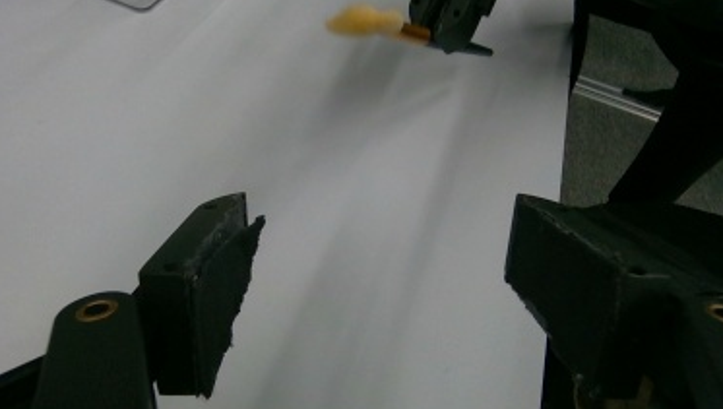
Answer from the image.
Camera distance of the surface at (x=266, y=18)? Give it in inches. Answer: Approximately 12.0 in.
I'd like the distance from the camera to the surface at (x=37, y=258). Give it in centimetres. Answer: Approximately 19.4 cm.
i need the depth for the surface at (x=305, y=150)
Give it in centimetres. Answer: Approximately 24.8 cm.
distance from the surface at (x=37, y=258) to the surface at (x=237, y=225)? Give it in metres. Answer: Approximately 0.164 m.
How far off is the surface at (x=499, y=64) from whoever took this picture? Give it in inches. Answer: Approximately 12.3 in.
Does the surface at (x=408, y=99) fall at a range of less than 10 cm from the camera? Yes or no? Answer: No.
